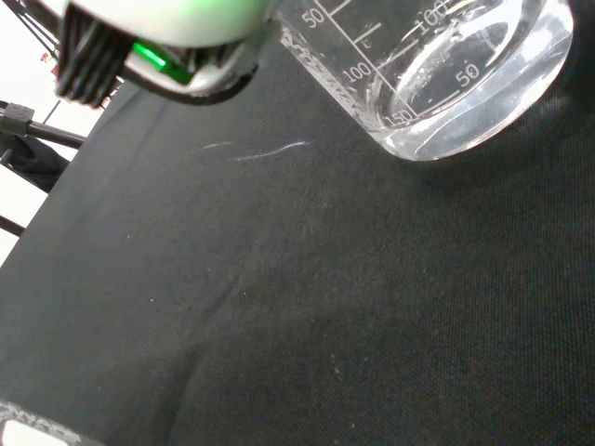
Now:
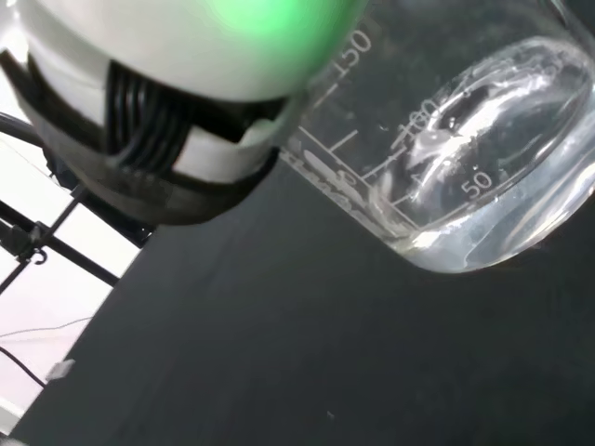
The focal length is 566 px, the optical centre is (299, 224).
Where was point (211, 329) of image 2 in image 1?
[86, 257]
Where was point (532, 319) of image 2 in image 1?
[289, 200]
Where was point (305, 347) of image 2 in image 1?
[148, 255]
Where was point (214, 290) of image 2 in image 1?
[93, 224]
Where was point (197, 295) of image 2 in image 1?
[80, 231]
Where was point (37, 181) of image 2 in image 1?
out of view
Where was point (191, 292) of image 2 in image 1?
[77, 230]
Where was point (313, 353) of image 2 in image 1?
[153, 259]
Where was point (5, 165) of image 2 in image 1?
out of view
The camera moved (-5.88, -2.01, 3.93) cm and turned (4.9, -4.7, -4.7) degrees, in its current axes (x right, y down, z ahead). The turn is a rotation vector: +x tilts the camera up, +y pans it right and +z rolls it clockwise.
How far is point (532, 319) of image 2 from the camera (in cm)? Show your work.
In image 1: (289, 200)
Lens distortion: small
Without the rotation = (289, 200) rotated by (-4.9, 4.7, 4.7) degrees = (335, 250)
Shift in x = 335 - 532 = -197 px
Pixels from centre = 335 - 299 = 36 px
Depth = (focal length · move right - pixels from centre · move ahead) / shift = (566 · (-5.88) - 36 · 3.93) / (-197) = (-3328.08 - 141.48) / (-197) = -3469.56 / (-197) = 17.6 cm
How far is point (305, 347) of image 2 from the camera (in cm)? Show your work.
In image 1: (148, 255)
Lens distortion: small
Without the rotation = (148, 255) rotated by (-4.9, 4.7, 4.7) degrees = (192, 292)
Shift in x = 192 - 305 = -113 px
Pixels from centre = 192 - 299 = -107 px
Depth = (focal length · move right - pixels from centre · move ahead) / shift = (566 · (-5.88) - (-107) · 3.93) / (-113) = (-3328.08 - (-420.51)) / (-113) = -2907.57 / (-113) = 25.7 cm
